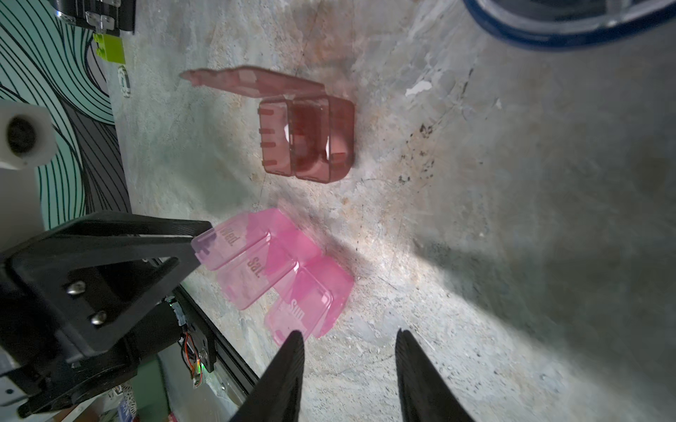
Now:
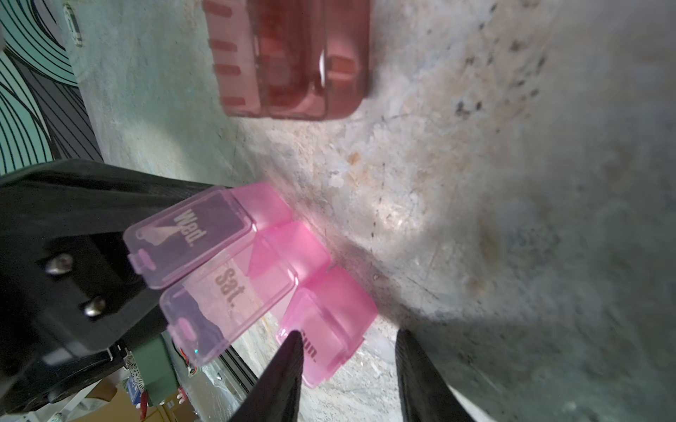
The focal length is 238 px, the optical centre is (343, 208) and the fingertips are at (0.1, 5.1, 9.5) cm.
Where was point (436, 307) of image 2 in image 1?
[395, 295]
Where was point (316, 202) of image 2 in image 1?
[320, 227]
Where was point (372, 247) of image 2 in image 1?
[356, 257]
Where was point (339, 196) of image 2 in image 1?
[336, 224]
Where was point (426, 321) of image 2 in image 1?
[390, 305]
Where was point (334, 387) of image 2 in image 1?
[329, 372]
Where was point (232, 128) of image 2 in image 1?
[261, 174]
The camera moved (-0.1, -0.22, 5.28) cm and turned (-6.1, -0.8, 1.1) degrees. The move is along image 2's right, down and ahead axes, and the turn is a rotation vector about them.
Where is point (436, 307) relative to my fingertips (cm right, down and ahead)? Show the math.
In image 1: (395, 295)
Lens distortion: small
With the camera's turn undone = (395, 295) rotated by (6.1, 0.8, -1.1) degrees = (398, 266)
Disparity in y = 266 - 307 = -41 px
Pixels from centre = 266 - 208 = 58 px
Depth = (focal length · move down - pixels from centre · move ahead) / disparity = (238 · (-0.22) - 58 · 5.28) / (-41) = (-52.36 - 306.24) / (-41) = -358.6 / (-41) = 8.7 cm
Right of the camera ≈ 3.4 cm
Down from the camera ≈ 3.4 cm
Offset = (right, down, depth) - fingertips = (3.4, 3.4, 8.7) - (0.1, 5.1, 9.5) = (3.3, -1.7, -0.8) cm
Would the fingertips close on that exact spot? no
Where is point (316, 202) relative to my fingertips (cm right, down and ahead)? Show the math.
In image 1: (320, 227)
Lens distortion: small
With the camera's turn undone = (320, 227) rotated by (6.1, 0.8, -1.1) degrees = (324, 202)
Disparity in x = 324 - 316 = 8 px, too small to triangulate
Depth by eye ≈ 10.6 cm
Right of the camera = (x - centre x) · depth / focal length = (316 - 343) · 10.6 / 238 = -1.2 cm
Down from the camera = (y - centre y) · depth / focal length = (202 - 208) · 10.6 / 238 = -0.3 cm
Offset = (right, down, depth) - fingertips = (-1.2, -0.3, 10.6) - (0.1, 5.1, 9.5) = (-1.3, -5.4, 1.1) cm
Would the fingertips close on that exact spot? no
